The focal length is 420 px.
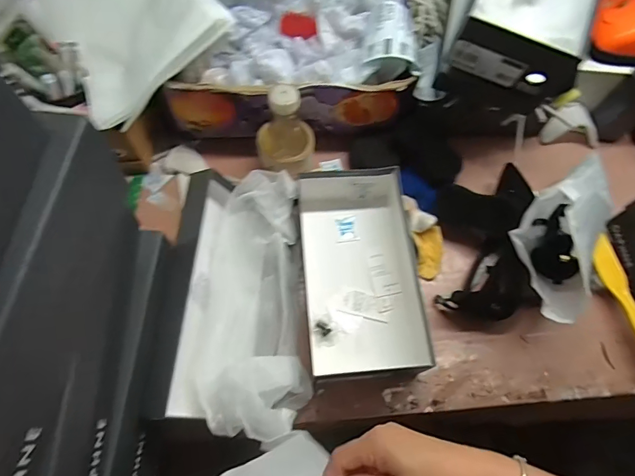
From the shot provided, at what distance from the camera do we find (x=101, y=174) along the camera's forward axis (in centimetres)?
34.4

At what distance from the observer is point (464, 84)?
62.8 centimetres

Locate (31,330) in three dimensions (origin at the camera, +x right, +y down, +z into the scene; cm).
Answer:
(-18.6, 6.0, 27.4)

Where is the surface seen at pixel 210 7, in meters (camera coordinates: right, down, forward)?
(-0.152, -0.328, 0.590)

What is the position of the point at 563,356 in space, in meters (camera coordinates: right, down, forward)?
(0.365, 0.176, 0.618)

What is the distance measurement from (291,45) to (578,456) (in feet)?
3.770

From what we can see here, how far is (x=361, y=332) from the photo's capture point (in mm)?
614

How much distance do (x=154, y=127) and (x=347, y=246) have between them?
423 mm

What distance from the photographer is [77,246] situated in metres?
0.312

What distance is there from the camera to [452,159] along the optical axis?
2.243 ft

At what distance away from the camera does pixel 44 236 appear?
276 mm

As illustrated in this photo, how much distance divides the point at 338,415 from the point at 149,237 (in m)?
0.345

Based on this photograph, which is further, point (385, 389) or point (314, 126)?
point (314, 126)

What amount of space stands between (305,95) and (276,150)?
0.312 feet

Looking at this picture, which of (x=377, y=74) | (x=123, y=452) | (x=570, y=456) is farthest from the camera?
(x=570, y=456)

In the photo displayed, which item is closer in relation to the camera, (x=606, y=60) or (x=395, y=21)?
(x=395, y=21)

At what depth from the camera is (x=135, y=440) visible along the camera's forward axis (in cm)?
44.3

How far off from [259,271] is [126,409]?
0.819ft

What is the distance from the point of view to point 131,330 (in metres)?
0.432

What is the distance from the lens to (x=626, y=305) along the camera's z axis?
60.9 cm

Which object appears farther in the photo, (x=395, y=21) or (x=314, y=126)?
(x=314, y=126)

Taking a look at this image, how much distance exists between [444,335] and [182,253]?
1.286 feet

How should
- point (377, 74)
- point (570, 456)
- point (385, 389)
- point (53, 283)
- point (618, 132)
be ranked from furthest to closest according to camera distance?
1. point (570, 456)
2. point (618, 132)
3. point (377, 74)
4. point (385, 389)
5. point (53, 283)
